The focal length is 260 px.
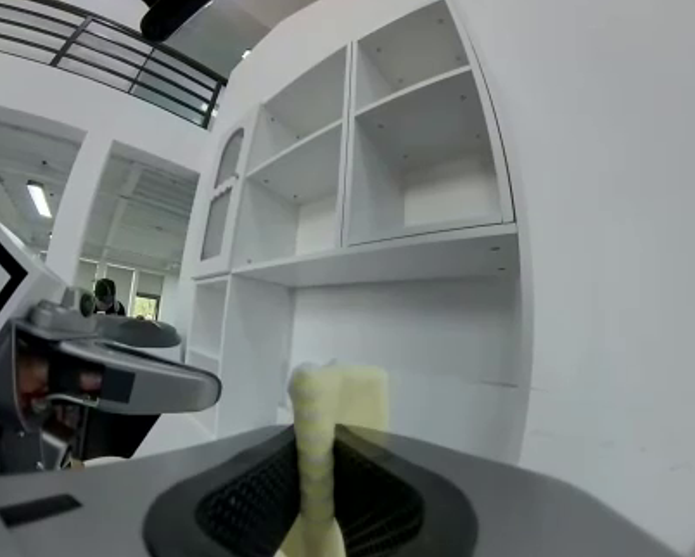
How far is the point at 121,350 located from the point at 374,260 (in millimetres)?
424

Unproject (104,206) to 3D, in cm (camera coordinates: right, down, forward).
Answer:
(-289.6, -94.6, 236.4)

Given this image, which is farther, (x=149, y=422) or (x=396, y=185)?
(x=396, y=185)

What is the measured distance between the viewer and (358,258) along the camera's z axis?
492mm

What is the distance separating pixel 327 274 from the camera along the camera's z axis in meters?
0.654

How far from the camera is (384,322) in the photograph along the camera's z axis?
687mm

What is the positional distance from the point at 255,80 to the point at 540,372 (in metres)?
2.377

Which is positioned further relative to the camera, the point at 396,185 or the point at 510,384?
the point at 396,185

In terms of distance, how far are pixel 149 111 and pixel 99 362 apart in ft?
8.466

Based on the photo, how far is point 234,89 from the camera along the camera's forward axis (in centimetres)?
197.2

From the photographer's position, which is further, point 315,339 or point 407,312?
point 315,339

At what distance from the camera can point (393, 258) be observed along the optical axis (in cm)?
47.9

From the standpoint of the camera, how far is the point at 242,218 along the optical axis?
0.763 meters

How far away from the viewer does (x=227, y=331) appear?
69.0cm

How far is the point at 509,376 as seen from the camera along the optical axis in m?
0.485

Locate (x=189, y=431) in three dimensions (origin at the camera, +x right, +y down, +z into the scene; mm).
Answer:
(-489, 474, 643)

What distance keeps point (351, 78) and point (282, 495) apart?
0.755m

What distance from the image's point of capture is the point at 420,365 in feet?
1.980

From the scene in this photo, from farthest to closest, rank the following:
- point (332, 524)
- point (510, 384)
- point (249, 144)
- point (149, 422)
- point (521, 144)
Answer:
point (249, 144), point (521, 144), point (510, 384), point (149, 422), point (332, 524)

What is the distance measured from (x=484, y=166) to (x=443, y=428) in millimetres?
623

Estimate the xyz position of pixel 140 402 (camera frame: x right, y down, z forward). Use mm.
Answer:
(-115, 68, 109)

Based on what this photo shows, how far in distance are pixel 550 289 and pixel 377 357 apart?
438mm

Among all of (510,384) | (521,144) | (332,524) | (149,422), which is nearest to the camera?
(332,524)
